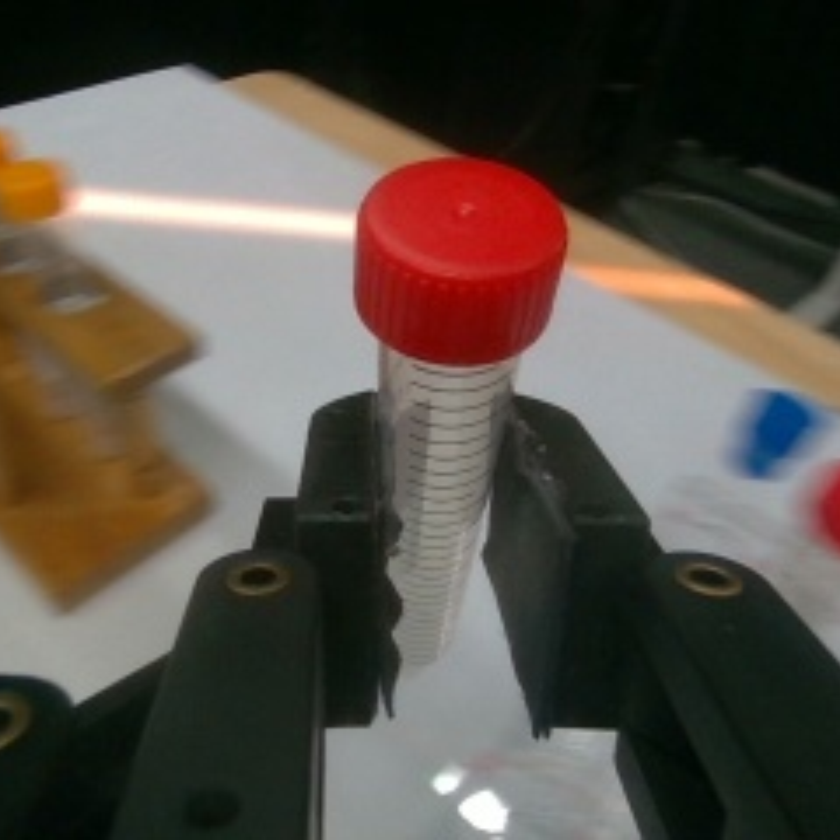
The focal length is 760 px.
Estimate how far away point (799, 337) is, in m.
0.45
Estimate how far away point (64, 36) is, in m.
1.27
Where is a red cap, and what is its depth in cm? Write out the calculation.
Position in the image: (460, 260)
Edge pixels: (360, 256), (563, 266)
Size in pixels = √((563 − 360)² + (266 − 256)²) = 203 px
Real size ≈ 1.6 cm
Depth = focal length × real size / size in pixels = 760 × 1.6 / 203 = 6.0 cm
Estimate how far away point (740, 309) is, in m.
0.47
